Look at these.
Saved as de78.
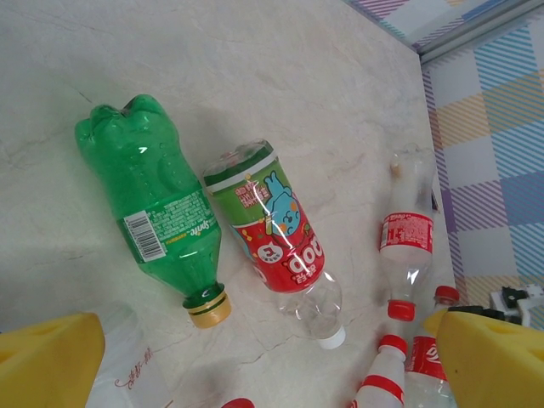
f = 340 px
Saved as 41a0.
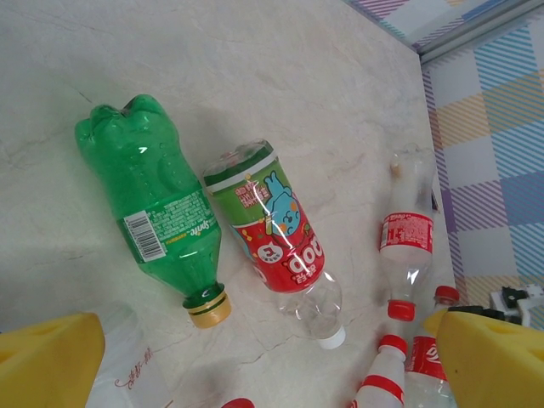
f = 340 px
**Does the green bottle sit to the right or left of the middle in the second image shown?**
left

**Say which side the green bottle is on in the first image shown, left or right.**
left

